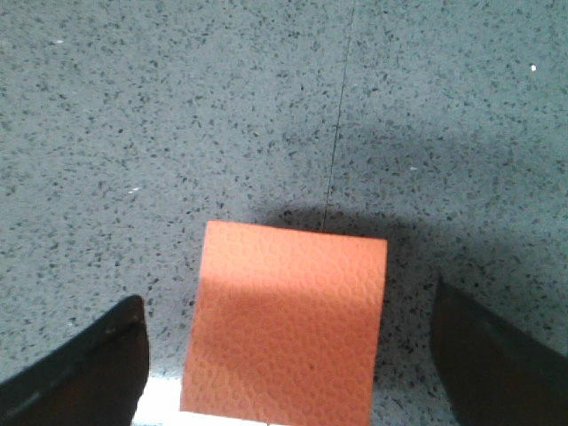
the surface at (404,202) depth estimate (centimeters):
21
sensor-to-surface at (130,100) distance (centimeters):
23
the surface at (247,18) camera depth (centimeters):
23
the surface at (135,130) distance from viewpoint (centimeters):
22
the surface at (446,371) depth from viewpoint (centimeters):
11
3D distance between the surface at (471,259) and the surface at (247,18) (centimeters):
16
